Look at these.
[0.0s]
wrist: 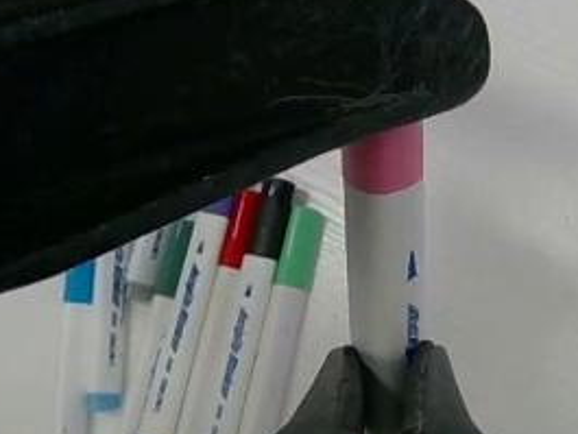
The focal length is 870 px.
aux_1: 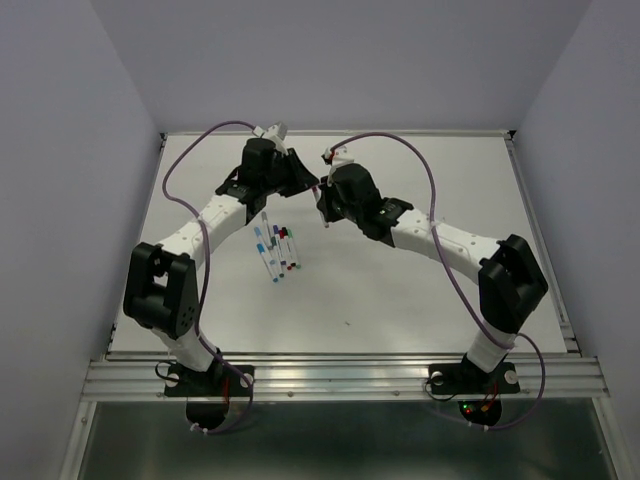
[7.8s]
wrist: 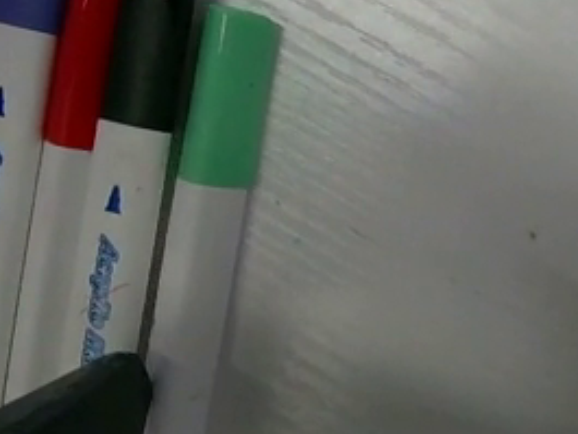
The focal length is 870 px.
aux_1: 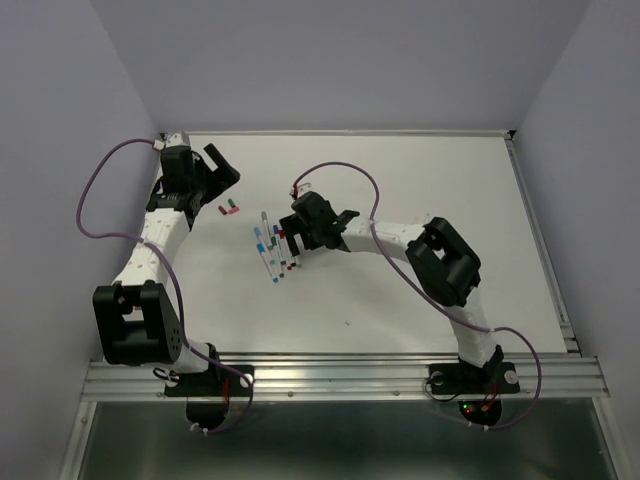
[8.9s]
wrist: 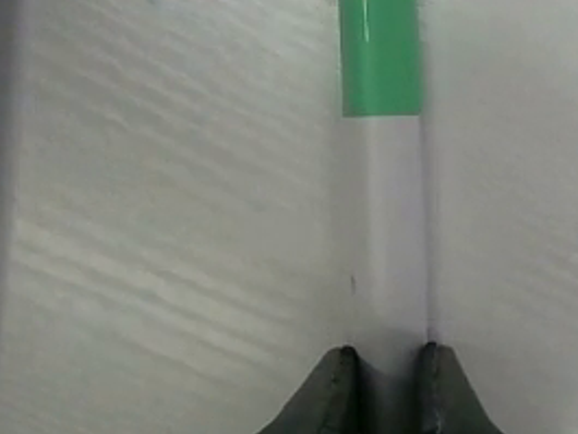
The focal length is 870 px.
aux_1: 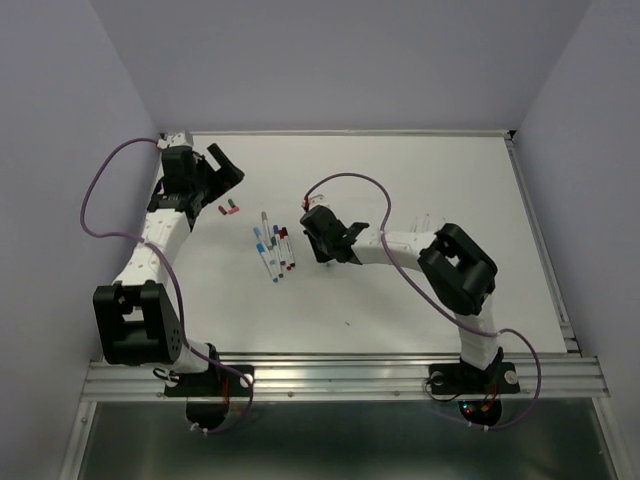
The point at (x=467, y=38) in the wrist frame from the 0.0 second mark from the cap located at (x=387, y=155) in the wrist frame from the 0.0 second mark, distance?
Roughly 2 centimetres.

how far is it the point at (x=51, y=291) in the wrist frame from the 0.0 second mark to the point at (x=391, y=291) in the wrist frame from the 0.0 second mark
Roughly 25 centimetres.

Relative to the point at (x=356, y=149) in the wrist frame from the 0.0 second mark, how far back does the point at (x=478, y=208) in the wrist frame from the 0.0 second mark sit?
Roughly 17 centimetres.

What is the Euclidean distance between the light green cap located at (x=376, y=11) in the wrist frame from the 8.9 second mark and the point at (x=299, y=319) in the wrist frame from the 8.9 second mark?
Roughly 5 centimetres.

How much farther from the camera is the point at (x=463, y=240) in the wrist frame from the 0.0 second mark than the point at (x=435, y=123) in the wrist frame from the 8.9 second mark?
16 centimetres.

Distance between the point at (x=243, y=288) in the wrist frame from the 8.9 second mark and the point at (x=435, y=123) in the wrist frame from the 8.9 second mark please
Roughly 4 centimetres.

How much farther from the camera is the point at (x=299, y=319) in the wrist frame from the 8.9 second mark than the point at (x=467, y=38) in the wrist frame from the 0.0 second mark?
3 centimetres.

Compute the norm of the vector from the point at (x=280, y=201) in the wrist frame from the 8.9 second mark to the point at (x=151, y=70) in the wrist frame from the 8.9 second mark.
Roughly 3 centimetres.

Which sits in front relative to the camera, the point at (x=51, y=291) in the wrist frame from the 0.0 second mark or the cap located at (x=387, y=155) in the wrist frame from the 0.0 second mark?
The cap located at (x=387, y=155) in the wrist frame from the 0.0 second mark.

